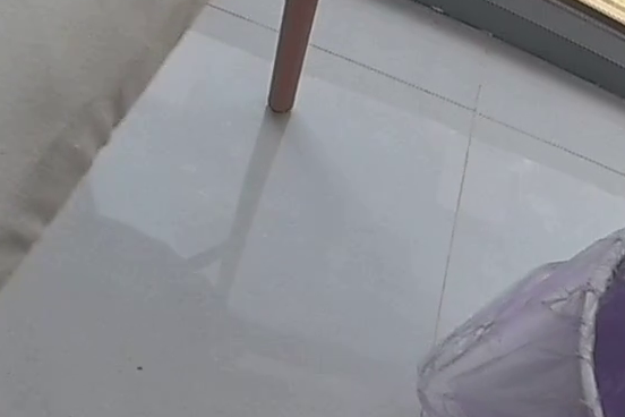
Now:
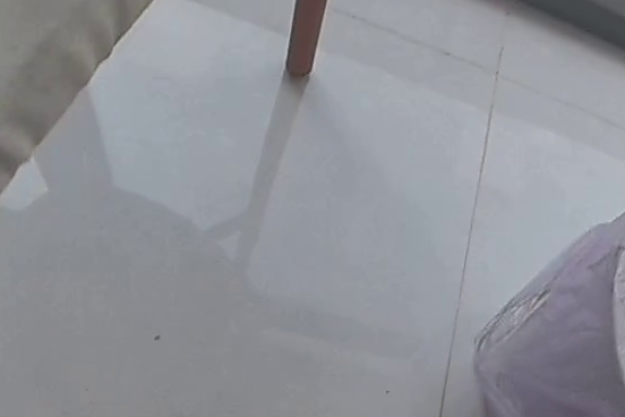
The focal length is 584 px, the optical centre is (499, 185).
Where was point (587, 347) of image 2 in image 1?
[552, 380]
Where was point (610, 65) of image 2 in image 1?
[587, 101]
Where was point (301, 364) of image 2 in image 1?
[280, 395]
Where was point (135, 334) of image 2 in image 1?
[117, 364]
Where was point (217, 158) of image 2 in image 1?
[200, 192]
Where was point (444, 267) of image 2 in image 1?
[421, 301]
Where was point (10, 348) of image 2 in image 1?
out of view
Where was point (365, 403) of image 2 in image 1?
out of view
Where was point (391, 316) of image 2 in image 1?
[368, 349]
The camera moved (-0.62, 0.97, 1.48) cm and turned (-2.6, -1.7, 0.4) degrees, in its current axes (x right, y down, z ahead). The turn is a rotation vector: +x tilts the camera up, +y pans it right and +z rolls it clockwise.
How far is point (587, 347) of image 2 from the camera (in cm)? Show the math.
In image 1: (552, 380)
Lens distortion: too large to triangulate
Estimated depth ≈ 32.2 cm
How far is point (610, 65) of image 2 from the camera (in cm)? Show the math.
In image 1: (587, 101)
Lens distortion: small
Without the rotation = (587, 101) rotated by (2.6, 1.7, -0.4) degrees = (605, 73)
Disparity in y = 73 − 65 = 8 px, too small to triangulate
Estimated depth ≈ 75.9 cm
